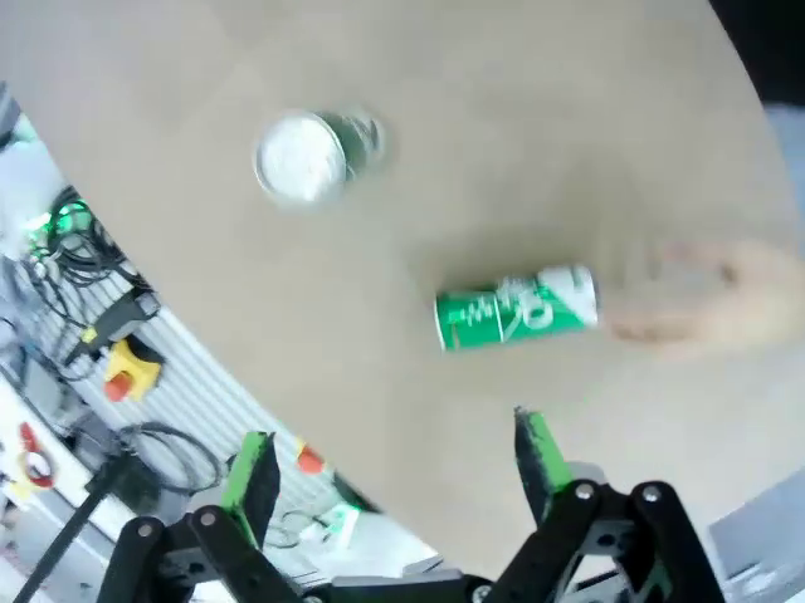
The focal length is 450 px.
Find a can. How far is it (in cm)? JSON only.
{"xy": [551, 302], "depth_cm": 34.0}
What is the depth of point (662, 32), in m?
0.27
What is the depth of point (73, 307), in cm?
63.0
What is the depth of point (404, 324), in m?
0.42
